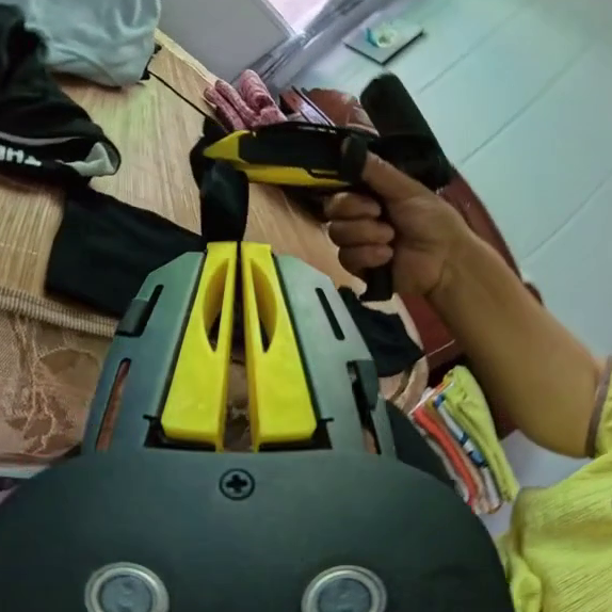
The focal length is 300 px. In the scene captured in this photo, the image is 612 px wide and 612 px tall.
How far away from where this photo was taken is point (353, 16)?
1.80 metres

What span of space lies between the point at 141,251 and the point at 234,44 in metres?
2.50

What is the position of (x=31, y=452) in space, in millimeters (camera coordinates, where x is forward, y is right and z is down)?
(162, -206, 133)

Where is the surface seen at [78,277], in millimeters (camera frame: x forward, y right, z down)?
(174, -161, -15)

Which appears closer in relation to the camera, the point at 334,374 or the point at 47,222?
the point at 334,374

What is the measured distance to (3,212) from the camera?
0.14 m

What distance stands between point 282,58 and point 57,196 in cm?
261.7

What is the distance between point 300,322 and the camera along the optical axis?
90mm

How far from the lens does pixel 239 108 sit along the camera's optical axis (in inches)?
30.52

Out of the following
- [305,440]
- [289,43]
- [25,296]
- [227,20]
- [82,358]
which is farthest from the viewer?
[289,43]

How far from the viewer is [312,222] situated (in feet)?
3.73

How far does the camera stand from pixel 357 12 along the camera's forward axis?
5.830ft

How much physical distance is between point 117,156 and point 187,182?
19.1 centimetres

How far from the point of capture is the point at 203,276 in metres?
0.10

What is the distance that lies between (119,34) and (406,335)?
1136 millimetres

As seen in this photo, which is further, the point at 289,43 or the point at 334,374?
the point at 289,43

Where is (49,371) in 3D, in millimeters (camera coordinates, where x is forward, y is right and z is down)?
(153, -166, 53)

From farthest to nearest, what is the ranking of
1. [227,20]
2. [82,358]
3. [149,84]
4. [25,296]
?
[227,20], [149,84], [82,358], [25,296]

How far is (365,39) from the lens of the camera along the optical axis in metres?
1.84

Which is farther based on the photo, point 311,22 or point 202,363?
point 311,22

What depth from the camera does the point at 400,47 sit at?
65.73 inches

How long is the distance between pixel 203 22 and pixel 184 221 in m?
2.31

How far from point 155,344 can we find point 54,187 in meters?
0.25
